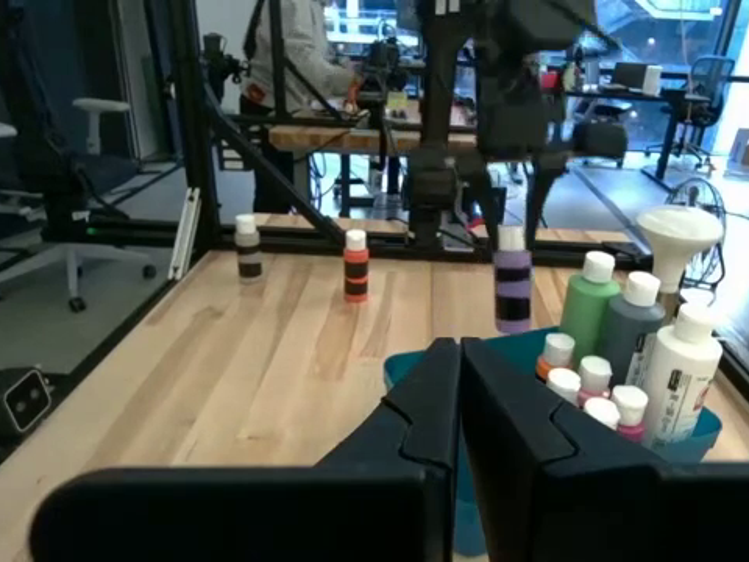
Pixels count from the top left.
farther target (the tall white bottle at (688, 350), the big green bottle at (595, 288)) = big green bottle
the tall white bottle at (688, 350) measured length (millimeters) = 118
